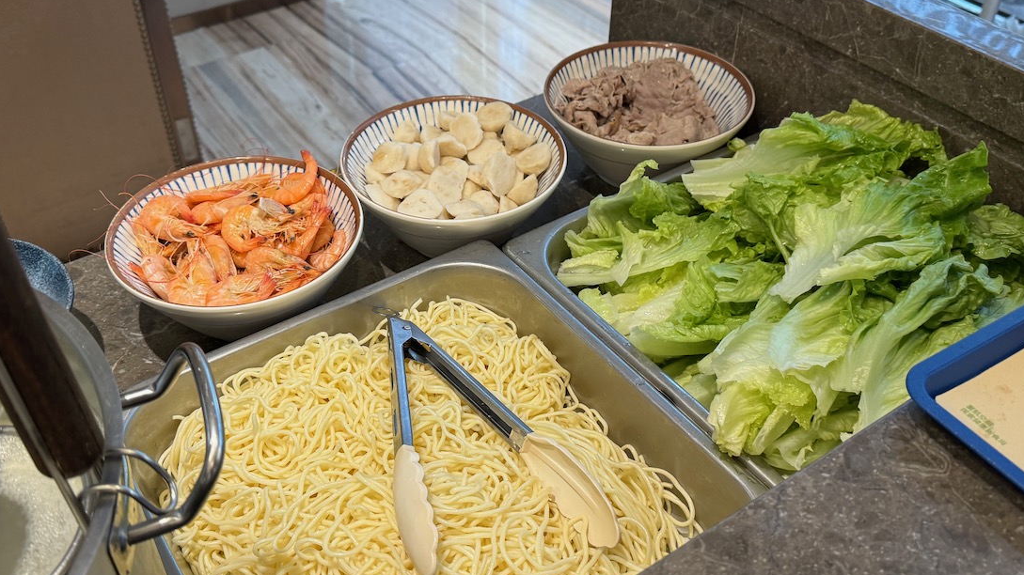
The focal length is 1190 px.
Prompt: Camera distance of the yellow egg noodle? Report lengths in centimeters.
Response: 68.5

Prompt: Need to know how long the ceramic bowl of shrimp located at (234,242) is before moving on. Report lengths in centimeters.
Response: 17.5

